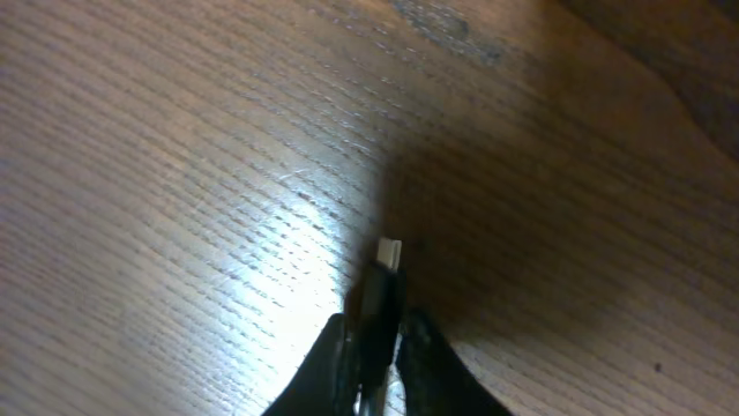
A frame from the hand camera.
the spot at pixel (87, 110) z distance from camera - 0.099 metres
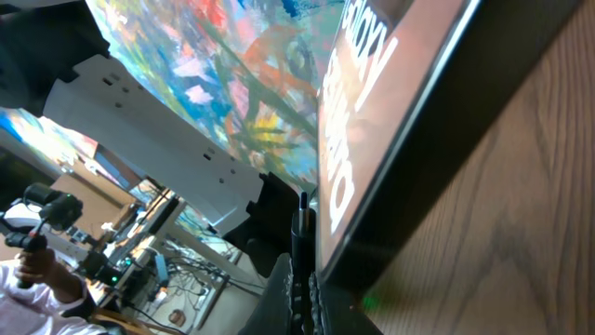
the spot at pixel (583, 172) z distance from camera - 0.266 metres
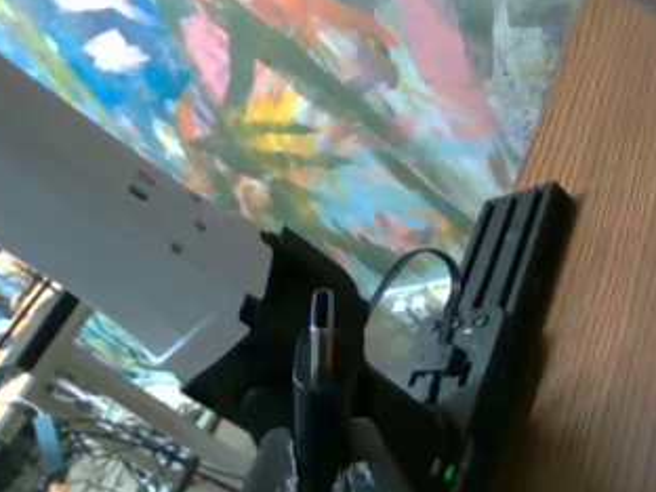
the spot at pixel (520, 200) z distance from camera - 0.462 metres
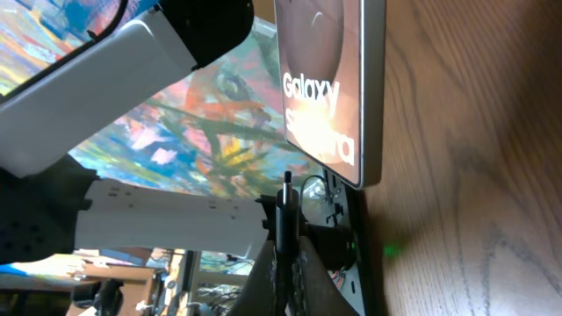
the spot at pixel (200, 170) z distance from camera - 1.390 metres
